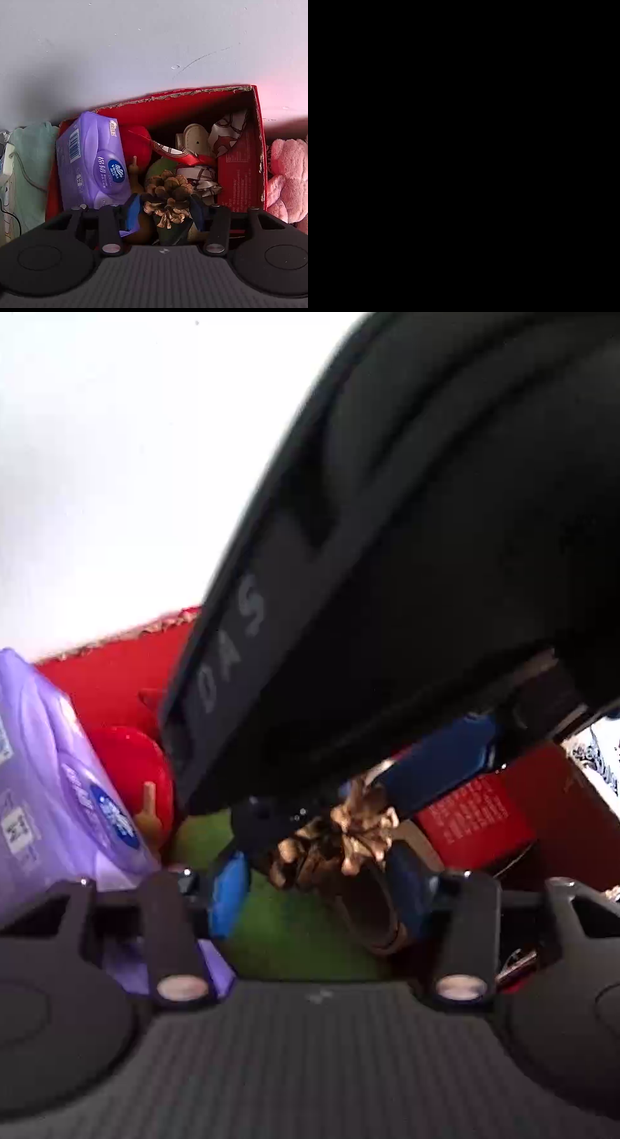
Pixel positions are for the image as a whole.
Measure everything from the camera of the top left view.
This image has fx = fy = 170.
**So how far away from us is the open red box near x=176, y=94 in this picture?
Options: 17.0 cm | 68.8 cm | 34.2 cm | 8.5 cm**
17.0 cm

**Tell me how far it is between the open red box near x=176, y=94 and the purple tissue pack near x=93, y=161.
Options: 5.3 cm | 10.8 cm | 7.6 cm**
10.8 cm

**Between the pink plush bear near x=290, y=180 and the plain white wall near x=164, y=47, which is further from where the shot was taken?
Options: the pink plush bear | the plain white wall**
the pink plush bear

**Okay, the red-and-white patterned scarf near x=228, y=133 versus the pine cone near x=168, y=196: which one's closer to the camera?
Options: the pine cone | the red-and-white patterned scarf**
the pine cone

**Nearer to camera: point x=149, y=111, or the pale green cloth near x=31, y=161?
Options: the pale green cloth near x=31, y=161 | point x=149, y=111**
point x=149, y=111

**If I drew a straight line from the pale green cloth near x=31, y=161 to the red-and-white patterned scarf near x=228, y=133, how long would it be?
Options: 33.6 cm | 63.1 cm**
33.6 cm

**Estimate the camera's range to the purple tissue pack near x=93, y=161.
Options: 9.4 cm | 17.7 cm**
17.7 cm

